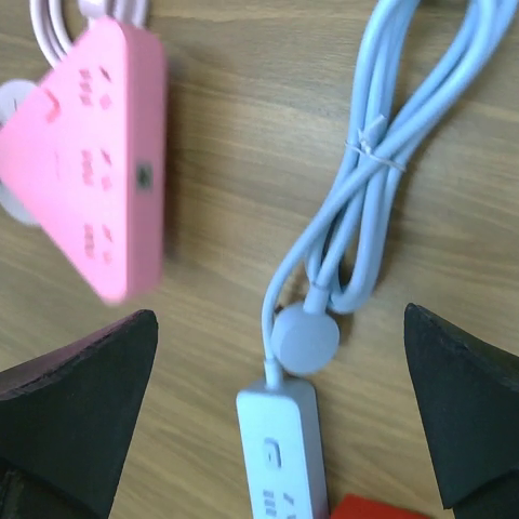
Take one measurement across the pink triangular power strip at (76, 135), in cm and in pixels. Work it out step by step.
True size ≈ 12.2 cm
Edge pixels: (73, 263), (80, 37)
Apparent size = √((80 - 73)² + (263 - 37)²) = 226 px
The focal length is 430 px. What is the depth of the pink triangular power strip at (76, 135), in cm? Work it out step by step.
Depth = focal length · true size / apparent size = 430 · 12.2 / 226 = 23.2 cm
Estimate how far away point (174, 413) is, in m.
0.325
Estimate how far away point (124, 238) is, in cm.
23.1
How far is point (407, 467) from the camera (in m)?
0.247
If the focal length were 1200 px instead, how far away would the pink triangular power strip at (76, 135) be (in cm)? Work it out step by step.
Depth = focal length · true size / apparent size = 1200 · 12.2 / 226 = 64.8 cm
